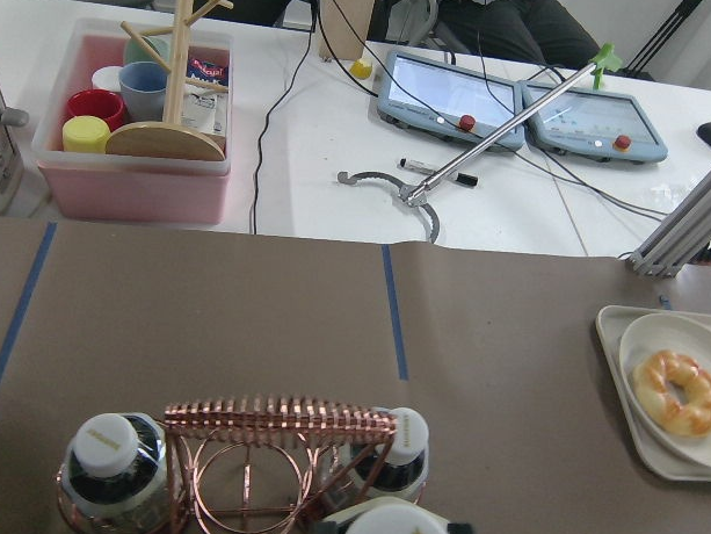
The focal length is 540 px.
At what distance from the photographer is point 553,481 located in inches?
21.76

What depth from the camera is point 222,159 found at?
0.71 metres

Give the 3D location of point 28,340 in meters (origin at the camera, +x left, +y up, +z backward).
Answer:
(0.324, -0.073, -0.533)

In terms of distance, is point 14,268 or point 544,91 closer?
point 14,268

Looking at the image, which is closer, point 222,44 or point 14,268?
point 14,268

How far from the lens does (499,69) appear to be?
4.061 feet

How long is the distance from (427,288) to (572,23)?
1681mm

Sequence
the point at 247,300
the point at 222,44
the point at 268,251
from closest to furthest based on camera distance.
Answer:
the point at 247,300 < the point at 268,251 < the point at 222,44

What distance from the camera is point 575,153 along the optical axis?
3.622ft

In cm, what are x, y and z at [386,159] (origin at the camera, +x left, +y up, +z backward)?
(-5.7, 19.4, -97.5)

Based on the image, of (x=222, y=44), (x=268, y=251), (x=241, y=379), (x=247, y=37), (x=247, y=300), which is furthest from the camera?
(x=247, y=37)

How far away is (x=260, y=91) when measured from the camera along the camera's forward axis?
1.02 meters

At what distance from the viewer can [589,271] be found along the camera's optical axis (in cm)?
75.2

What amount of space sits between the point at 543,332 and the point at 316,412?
0.52 metres

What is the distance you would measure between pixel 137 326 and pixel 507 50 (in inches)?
65.10

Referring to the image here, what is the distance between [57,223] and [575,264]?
2.194 ft

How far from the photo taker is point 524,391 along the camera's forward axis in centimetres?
61.2

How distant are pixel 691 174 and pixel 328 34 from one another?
0.82m

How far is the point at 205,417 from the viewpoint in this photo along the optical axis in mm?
204

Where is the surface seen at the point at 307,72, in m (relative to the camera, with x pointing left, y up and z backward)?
(0.096, 0.393, -1.091)

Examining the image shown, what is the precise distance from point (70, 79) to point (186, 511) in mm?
636

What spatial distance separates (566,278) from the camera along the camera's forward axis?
2.413 ft
